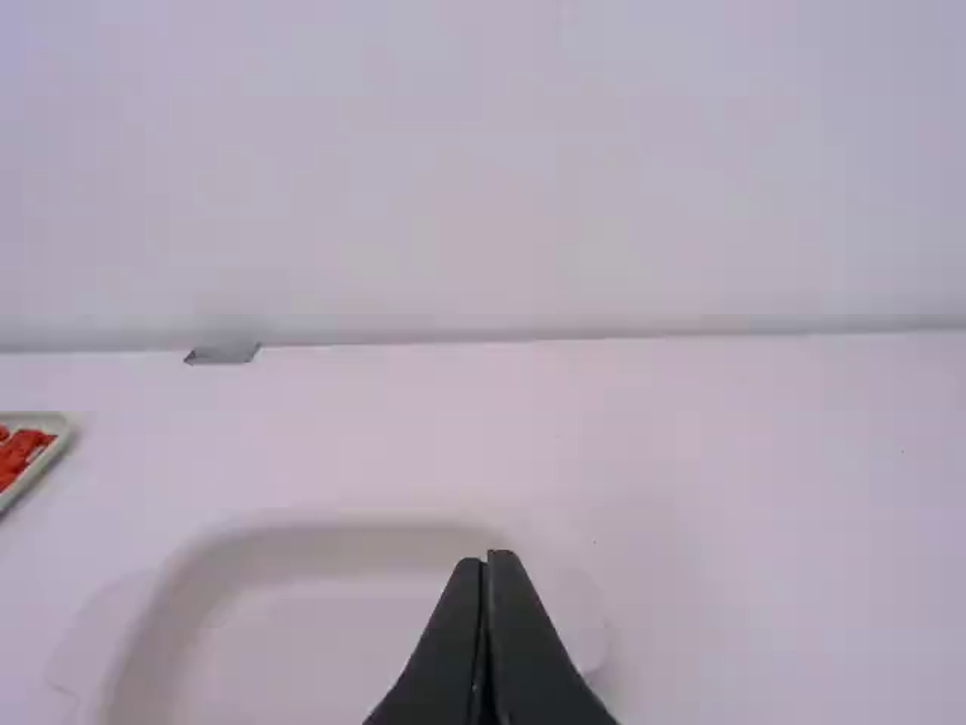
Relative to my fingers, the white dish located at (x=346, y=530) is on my left.
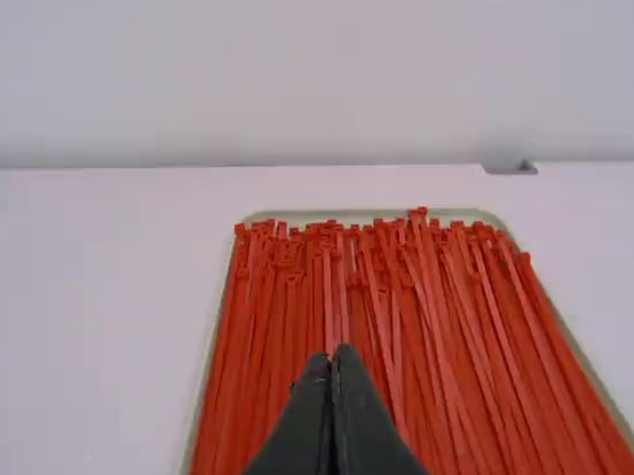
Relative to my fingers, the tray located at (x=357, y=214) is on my right.
